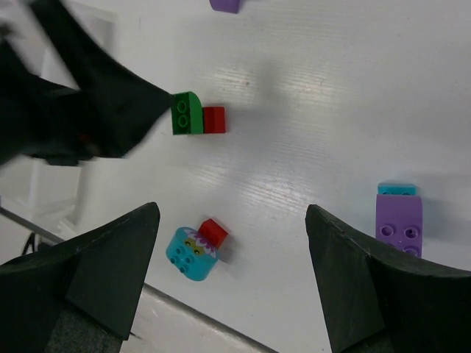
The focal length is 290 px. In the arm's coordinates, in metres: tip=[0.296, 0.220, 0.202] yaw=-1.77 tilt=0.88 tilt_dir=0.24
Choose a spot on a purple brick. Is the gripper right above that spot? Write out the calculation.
Purple brick: at (399, 227)
Spot straight below the gripper: (317, 176)
Error right in the picture ≈ 0.080 m
Error up in the picture ≈ -0.027 m
Picture right, in the arm's axes = (cos(yaw), sin(yaw)) = (cos(-1.77), sin(-1.77)) = (-0.198, -0.980)
Picture up, in the arm's axes = (-sin(yaw), cos(yaw)) = (0.980, -0.198)
Move = error right × picture right + error up × picture up = 0.080 × (-0.198, -0.980) + (-0.027) × (0.980, -0.198) = (-0.042, -0.073) m
New position = tip + move = (0.296, 0.220) + (-0.042, -0.073) = (0.254, 0.147) m
Length of the move = √((-0.042)² + (-0.073)²) = 0.084 m
Lined up (within 0.02 m)? 0.084 ≥ 0.02, so no
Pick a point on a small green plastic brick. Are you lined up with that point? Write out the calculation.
Small green plastic brick: at (187, 108)
Spot straight below the gripper: (317, 176)
Error right in the picture ≈ -0.133 m
Error up in the picture ≈ 0.075 m
Picture right, in the arm's axes = (cos(yaw), sin(yaw)) = (cos(-1.77), sin(-1.77)) = (-0.198, -0.980)
Picture up, in the arm's axes = (-sin(yaw), cos(yaw)) = (0.980, -0.198)
Move = error right × picture right + error up × picture up = -0.133 × (-0.198, -0.980) + 0.075 × (0.980, -0.198) = (0.100, 0.115) m
New position = tip + move = (0.296, 0.220) + (0.100, 0.115) = (0.396, 0.335) m
Length of the move = √(0.100² + 0.115²) = 0.152 m
Lined up (within 0.02 m)? 0.152 ≥ 0.02, so no
